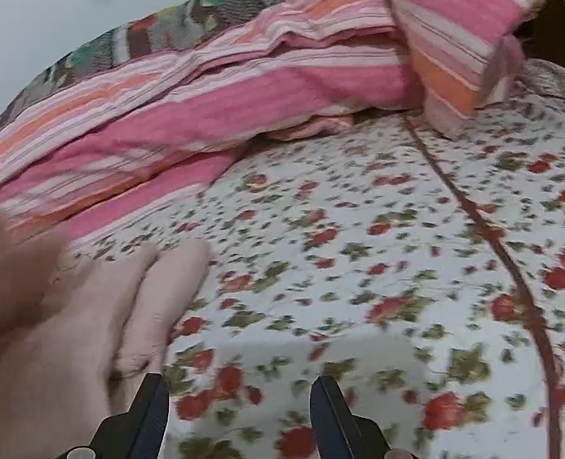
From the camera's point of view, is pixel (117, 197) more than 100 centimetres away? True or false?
false
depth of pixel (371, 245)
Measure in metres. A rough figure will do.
0.28 metres
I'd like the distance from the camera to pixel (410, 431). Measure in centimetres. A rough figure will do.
15 centimetres
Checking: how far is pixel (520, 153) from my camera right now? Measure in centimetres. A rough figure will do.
33 centimetres
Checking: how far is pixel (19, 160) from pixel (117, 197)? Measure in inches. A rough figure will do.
7 inches
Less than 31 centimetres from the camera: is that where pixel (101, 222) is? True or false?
false
